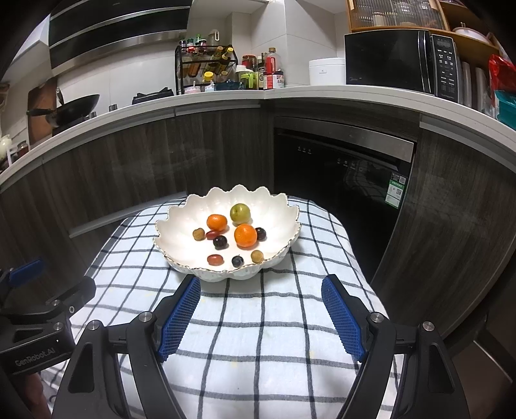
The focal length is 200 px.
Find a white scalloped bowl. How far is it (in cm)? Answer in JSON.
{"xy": [181, 222], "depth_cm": 42.5}
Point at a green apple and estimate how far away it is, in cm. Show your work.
Pixel: (240, 213)
Opposite edges: (230, 216), (250, 211)
Span in the image = √((250 - 230)² + (216 - 211)²) = 21 px
Actual span ≈ 4.6 cm
Depth = focal length × actual span / span in the image = 200 × 4.6 / 21 = 43.8 cm
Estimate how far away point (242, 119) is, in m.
0.747
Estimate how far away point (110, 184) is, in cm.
58.9
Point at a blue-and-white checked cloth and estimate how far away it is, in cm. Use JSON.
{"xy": [258, 338], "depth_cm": 23.4}
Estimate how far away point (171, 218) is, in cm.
40.9
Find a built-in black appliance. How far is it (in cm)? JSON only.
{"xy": [342, 180], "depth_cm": 57.4}
